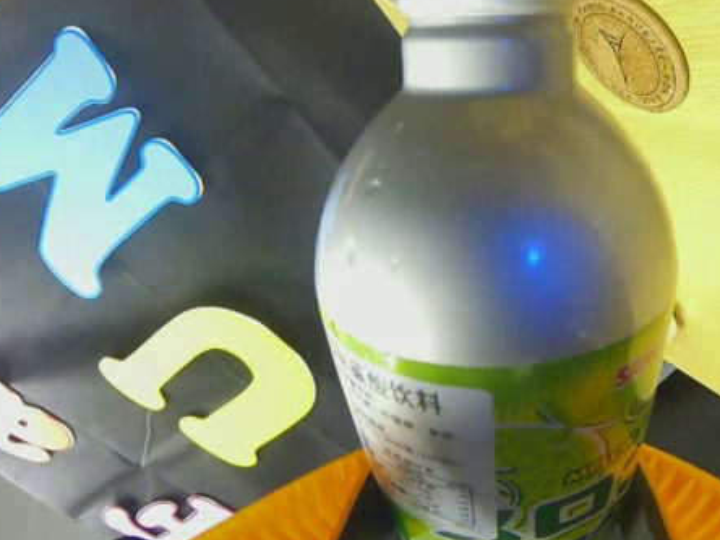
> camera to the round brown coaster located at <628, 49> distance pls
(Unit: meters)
Around 0.263 meters.
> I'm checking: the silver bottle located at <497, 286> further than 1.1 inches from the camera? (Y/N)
Y.
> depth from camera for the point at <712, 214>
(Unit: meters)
It's 0.319 meters away.
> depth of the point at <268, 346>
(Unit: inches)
31.8 inches from the camera.
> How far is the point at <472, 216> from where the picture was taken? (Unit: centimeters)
Roughly 7.0 centimeters from the viewpoint.
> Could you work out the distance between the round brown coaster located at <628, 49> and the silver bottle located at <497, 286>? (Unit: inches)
Straight line: 11.1 inches.
